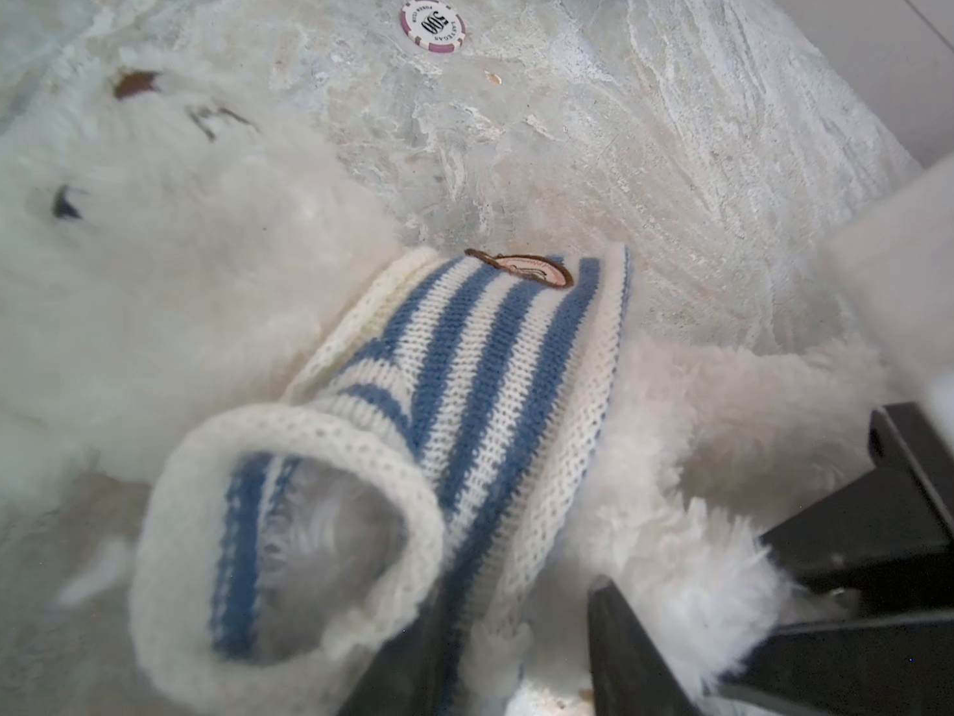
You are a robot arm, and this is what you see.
Along the approach direction, how far must the gripper still advance to reach the knitted sweater located at (x=474, y=369) (millimeters)? Tell me briefly. About 31 mm.
sideways offset the knitted sweater located at (x=474, y=369) vs gripper
Use millimeters. Tell me briefly. I'd say 9 mm to the left.
Euclidean distance, fingertips → the poker chip located at (x=432, y=25) (millimeters)? Tell me briefly. 305 mm in a straight line.
What is the distance that the fingertips are from the teddy bear located at (x=83, y=314) (millimeters)? Tell me briefly. 122 mm away.
